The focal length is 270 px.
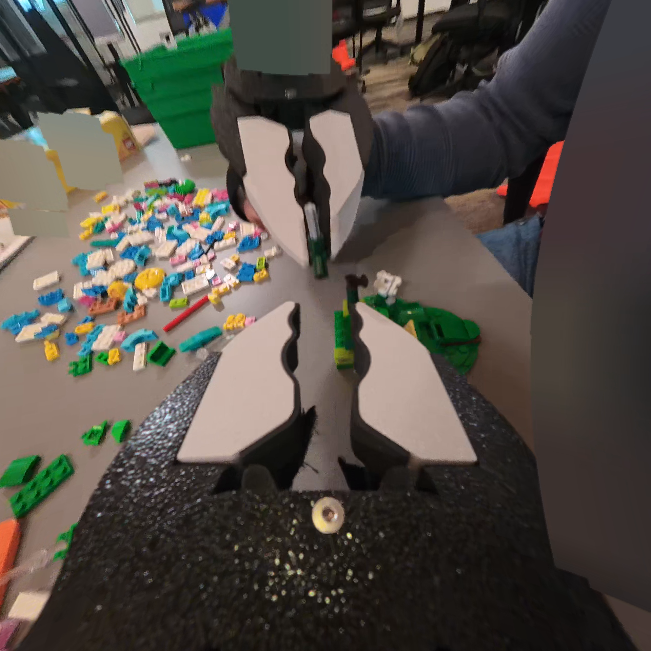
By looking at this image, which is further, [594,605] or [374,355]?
[374,355]

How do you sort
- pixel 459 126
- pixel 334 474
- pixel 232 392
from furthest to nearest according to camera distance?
1. pixel 459 126
2. pixel 334 474
3. pixel 232 392

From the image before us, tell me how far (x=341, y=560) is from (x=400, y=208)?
0.318 meters

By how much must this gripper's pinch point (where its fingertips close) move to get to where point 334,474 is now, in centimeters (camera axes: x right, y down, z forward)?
(0.5, 9.2, 0.8)

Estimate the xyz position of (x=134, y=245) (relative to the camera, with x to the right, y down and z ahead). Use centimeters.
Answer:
(-22.6, -9.4, 32.3)

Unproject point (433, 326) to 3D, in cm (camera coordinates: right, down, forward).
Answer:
(7.2, 0.1, 18.3)

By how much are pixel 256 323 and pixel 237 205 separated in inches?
4.16

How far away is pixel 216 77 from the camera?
17.23 inches

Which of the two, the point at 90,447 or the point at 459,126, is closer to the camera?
the point at 90,447

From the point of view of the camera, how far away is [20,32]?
1.212 m

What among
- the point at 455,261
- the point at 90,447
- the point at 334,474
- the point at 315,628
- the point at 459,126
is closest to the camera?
the point at 315,628

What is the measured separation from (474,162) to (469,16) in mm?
2486

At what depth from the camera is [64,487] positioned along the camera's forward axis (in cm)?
16.8

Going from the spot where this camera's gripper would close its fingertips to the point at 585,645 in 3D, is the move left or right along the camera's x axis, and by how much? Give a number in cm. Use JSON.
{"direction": "right", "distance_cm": 3.5}

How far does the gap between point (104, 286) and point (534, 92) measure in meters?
0.453

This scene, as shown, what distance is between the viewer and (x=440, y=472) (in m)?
0.060

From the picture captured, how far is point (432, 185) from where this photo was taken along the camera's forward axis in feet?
0.963

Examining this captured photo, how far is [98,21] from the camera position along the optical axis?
182.5 cm

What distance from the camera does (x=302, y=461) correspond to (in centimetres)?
15.8

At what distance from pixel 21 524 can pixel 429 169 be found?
0.413 metres

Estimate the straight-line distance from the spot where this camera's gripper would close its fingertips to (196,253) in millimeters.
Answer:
215

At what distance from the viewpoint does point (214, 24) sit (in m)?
1.591

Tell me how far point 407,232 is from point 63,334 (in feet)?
1.117

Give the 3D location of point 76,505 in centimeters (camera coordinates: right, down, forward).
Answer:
(-14.6, 10.5, 16.0)

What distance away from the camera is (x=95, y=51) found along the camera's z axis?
4096 millimetres

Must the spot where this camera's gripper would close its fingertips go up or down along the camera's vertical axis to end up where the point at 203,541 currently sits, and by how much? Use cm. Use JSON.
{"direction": "down", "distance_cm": 4.6}
